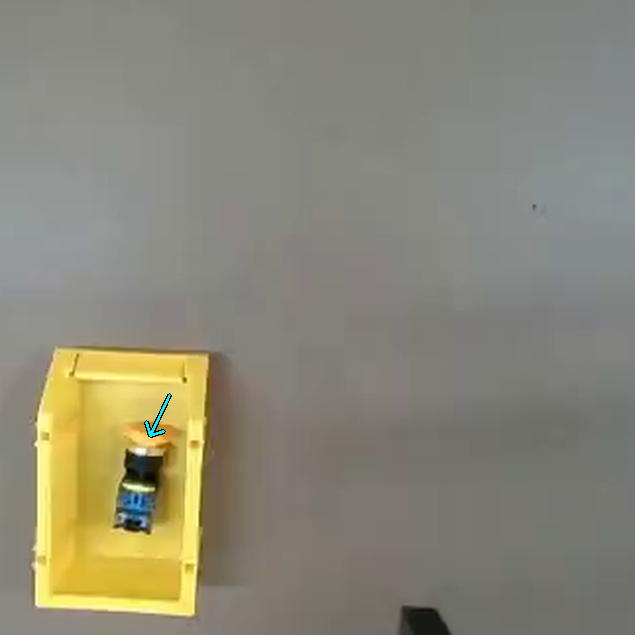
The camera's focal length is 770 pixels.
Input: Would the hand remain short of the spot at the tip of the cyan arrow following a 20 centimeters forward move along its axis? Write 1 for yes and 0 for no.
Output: 1
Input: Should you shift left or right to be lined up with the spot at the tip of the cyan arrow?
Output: Left.
